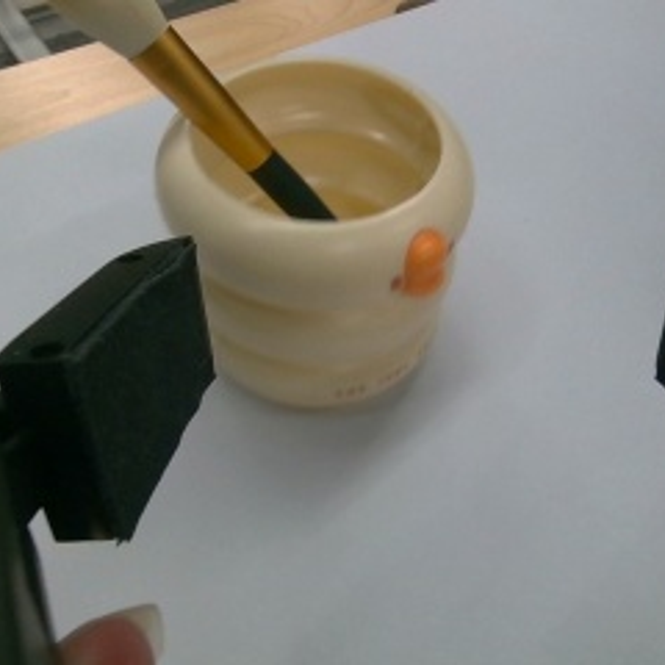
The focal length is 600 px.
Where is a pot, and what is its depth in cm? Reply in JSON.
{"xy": [317, 261], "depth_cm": 16.8}
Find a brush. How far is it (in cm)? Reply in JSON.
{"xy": [209, 117], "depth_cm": 16.7}
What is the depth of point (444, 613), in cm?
20.5
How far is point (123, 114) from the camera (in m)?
0.325
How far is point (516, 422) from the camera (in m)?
0.251
